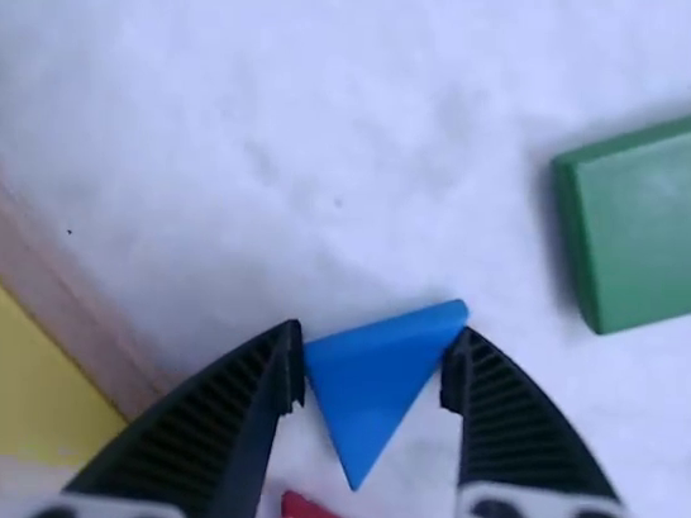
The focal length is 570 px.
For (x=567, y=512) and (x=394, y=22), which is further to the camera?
(x=394, y=22)

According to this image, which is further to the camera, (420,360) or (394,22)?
(420,360)

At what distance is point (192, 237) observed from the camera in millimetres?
119

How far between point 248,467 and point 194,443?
0.042ft

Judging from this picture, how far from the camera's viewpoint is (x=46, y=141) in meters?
0.112

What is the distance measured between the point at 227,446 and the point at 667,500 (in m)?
0.115

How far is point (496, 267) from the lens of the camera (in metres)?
0.119

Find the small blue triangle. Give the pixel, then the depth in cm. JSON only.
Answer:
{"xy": [379, 391], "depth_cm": 12.6}

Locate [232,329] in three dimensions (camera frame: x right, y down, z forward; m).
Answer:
(-0.025, 0.016, 0.128)

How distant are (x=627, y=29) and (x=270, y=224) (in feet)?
0.242

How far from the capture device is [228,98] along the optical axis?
0.106 metres

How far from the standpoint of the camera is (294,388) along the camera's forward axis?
0.396 ft

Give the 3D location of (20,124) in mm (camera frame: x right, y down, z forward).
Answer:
(-63, -26, 111)

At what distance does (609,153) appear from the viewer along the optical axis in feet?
0.337

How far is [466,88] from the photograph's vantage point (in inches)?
4.06

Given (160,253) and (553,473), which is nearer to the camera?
(553,473)

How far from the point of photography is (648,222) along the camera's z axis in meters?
0.107

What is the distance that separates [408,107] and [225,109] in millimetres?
34
